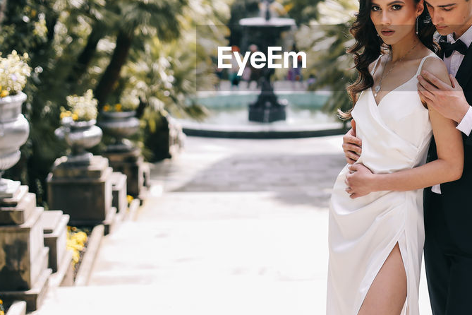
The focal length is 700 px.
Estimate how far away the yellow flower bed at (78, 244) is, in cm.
649.6
